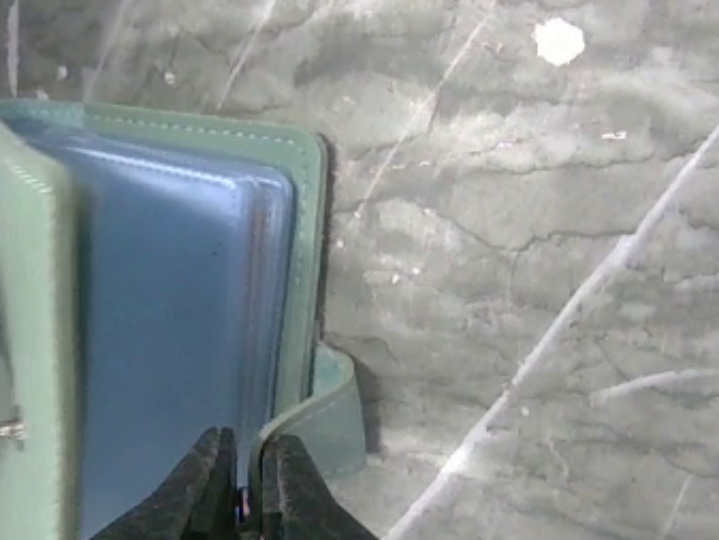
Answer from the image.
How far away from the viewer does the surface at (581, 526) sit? 152 mm
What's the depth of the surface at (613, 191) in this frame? 138 mm
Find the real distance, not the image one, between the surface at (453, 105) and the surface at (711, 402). 64 mm
